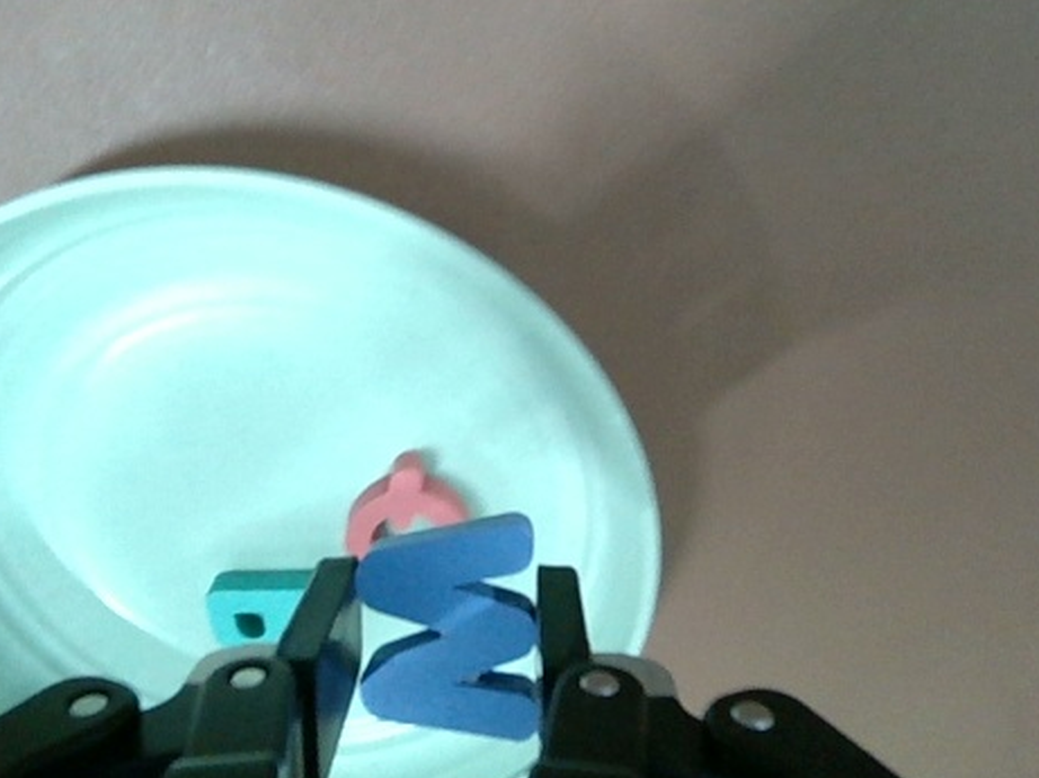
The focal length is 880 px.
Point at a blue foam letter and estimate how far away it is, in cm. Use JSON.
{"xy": [436, 682], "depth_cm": 14.8}
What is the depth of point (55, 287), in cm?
20.6
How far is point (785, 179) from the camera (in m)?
0.200
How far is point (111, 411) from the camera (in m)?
0.223
